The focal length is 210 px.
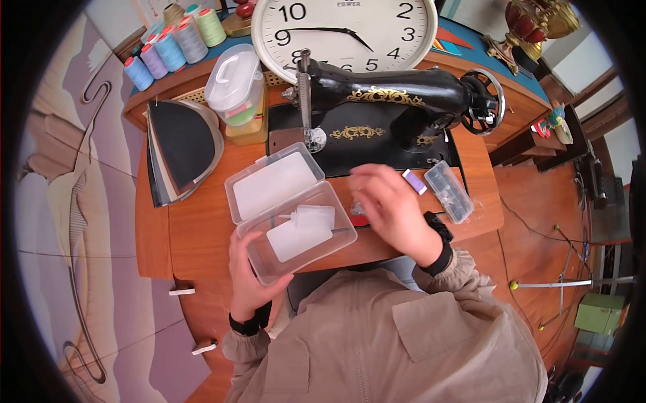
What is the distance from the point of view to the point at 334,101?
269mm

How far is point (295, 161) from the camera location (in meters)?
0.373

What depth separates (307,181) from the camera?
0.348m

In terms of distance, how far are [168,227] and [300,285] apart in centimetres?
37.0

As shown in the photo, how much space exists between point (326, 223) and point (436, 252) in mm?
190

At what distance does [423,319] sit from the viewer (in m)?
0.197

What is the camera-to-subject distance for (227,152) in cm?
38.2

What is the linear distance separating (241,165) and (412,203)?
0.315m

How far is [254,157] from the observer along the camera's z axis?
380mm

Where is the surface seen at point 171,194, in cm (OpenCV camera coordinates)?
(-28.6, -2.3, 29.3)

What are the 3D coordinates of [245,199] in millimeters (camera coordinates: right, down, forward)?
(-149, -14, 344)

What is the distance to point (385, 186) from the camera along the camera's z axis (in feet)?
0.803

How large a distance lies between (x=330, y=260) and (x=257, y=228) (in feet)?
0.469

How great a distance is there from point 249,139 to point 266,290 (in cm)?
27.1

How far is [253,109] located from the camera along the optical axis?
0.338 m

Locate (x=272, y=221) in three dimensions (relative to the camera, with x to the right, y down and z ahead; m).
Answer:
(-0.105, 0.025, 0.367)

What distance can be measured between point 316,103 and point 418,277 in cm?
32.6

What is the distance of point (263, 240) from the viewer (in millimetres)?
357
